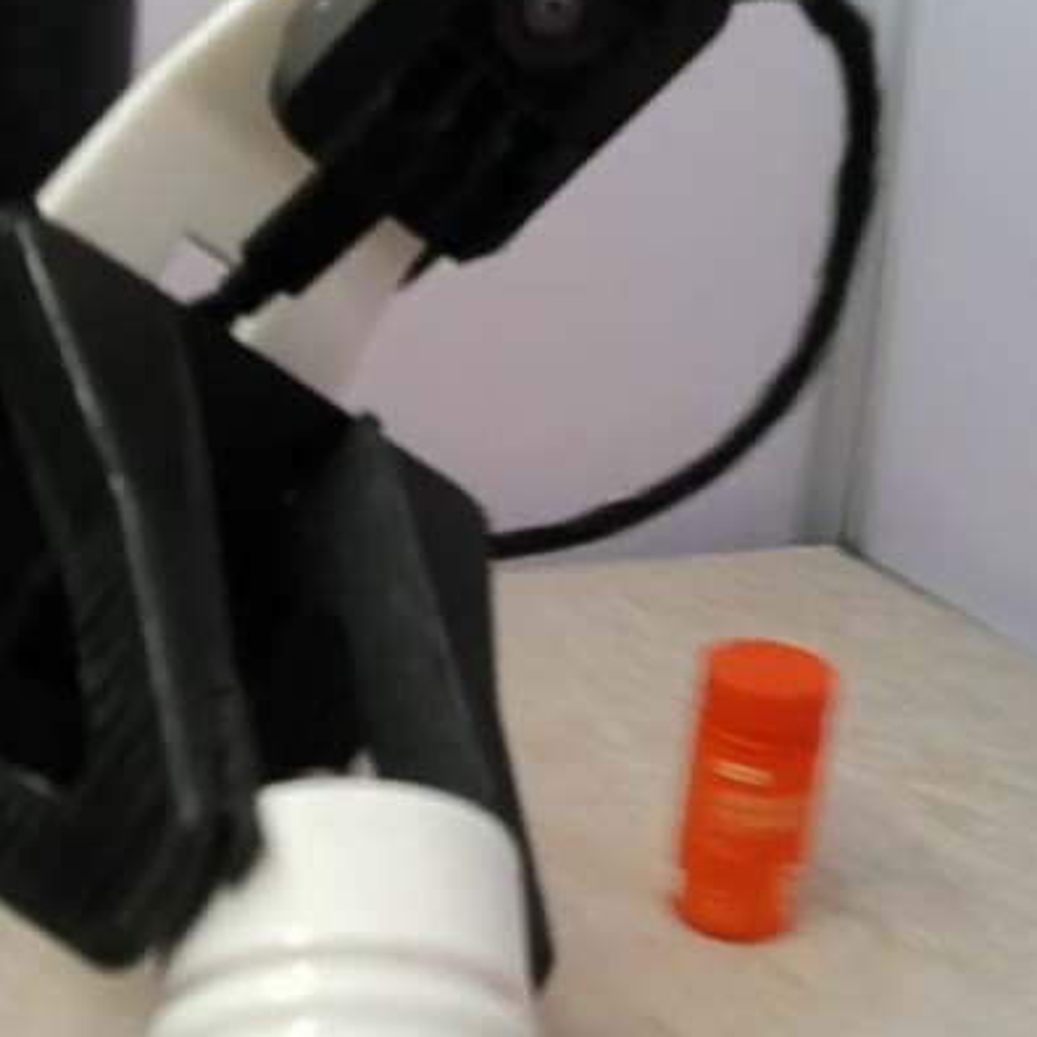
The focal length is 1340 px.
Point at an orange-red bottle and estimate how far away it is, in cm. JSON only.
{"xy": [751, 798], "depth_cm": 47.1}
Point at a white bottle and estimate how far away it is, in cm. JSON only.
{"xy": [348, 996], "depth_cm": 8.3}
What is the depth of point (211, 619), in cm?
10.8
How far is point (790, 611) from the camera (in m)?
0.82
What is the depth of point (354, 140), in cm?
15.2
